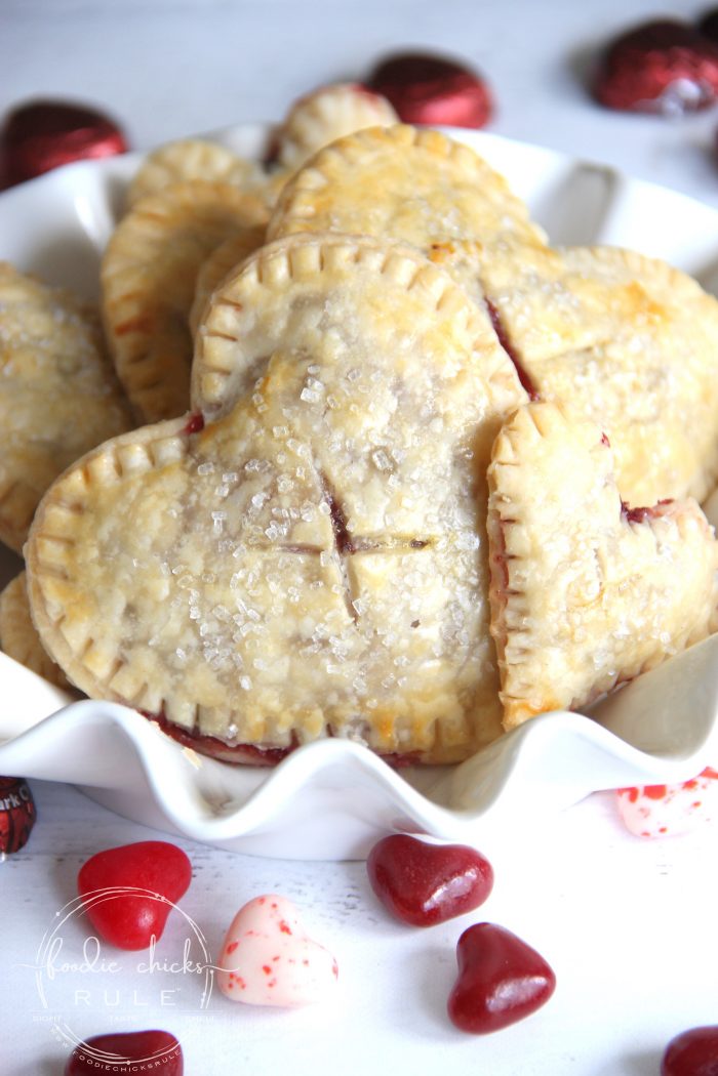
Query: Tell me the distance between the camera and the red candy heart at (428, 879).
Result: Looking through the camera, the red candy heart at (428, 879) is about 30.6 cm away.
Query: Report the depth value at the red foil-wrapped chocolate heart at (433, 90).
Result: The scene depth at the red foil-wrapped chocolate heart at (433, 90) is 50.7 cm.
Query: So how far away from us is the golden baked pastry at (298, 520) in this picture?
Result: The scene depth at the golden baked pastry at (298, 520) is 30.1 cm.
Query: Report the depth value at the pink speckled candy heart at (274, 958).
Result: The range from the camera to the pink speckled candy heart at (274, 958) is 29.7 cm.
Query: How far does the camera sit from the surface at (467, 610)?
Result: In camera coordinates, the surface at (467, 610) has a depth of 30.6 cm.
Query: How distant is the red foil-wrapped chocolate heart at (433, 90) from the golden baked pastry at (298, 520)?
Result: A string stretched from the golden baked pastry at (298, 520) to the red foil-wrapped chocolate heart at (433, 90) would measure 23.7 cm.
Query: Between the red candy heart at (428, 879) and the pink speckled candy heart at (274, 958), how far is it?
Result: Between the pink speckled candy heart at (274, 958) and the red candy heart at (428, 879), the distance is 2.7 cm.
